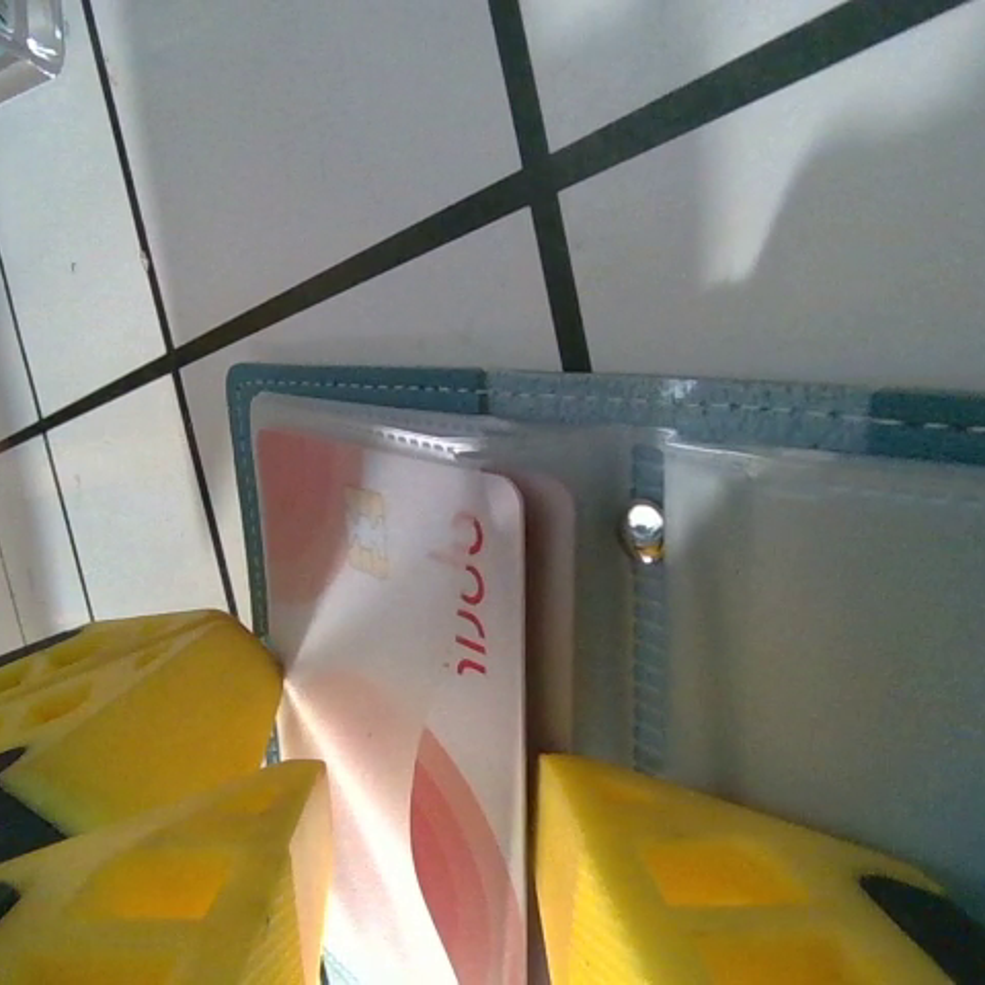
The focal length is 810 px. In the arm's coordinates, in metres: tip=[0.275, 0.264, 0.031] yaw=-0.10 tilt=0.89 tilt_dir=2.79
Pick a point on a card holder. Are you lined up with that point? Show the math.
Card holder: pixel (840, 657)
Spot straight below the gripper: (488, 769)
Gap right in the picture ≈ 0.035 m
Gap up in the picture ≈ 0.024 m
Picture right, in the arm's axes = (cos(yaw), sin(yaw)) = (cos(-0.10), sin(-0.10)) = (0.995, -0.100)
Picture up, in the arm's axes = (-sin(yaw), cos(yaw)) = (0.100, 0.995)
Move = gap right × picture right + gap up × picture up = 0.035 × (0.995, -0.100) + 0.024 × (0.100, 0.995) = (0.037, 0.020) m
New position = tip + move = (0.275, 0.264) + (0.037, 0.020) = (0.312, 0.284) m
Length of the move = √(0.037² + 0.020²) = 0.042 m
Lined up (within 0.02 m)? 0.042 ≥ 0.02, so no
